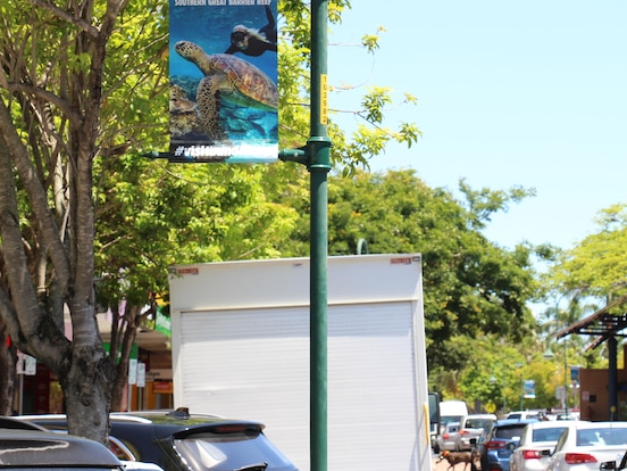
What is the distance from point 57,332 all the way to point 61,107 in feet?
6.97

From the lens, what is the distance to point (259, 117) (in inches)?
380

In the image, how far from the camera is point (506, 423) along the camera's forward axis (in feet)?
106

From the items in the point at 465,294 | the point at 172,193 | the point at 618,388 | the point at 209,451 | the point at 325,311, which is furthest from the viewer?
the point at 618,388

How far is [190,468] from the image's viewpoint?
37.8ft

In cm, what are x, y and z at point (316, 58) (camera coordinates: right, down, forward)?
(2, -121, 918)

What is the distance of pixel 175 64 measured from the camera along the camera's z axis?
9792 millimetres

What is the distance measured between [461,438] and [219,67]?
4061cm

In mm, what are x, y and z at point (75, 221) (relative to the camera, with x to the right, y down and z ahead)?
(-2219, -133, 12535)

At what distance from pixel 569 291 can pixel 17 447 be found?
48.2 meters

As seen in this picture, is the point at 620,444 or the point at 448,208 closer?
the point at 620,444

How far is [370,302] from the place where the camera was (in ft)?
44.8

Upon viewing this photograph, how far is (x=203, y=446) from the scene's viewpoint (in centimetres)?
1172

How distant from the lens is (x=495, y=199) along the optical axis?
4315 centimetres

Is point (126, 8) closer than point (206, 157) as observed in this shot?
No

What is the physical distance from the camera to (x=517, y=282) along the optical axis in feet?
126

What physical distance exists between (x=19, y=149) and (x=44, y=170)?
14.4ft

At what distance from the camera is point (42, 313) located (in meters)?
12.6

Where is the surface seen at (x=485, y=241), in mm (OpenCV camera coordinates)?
(5121, 186, 39806)

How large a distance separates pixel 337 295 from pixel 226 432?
234cm

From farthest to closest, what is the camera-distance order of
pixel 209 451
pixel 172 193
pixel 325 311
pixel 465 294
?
pixel 465 294, pixel 172 193, pixel 209 451, pixel 325 311

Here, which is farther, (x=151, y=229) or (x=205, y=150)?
(x=151, y=229)

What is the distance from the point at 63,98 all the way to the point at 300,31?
10.6ft
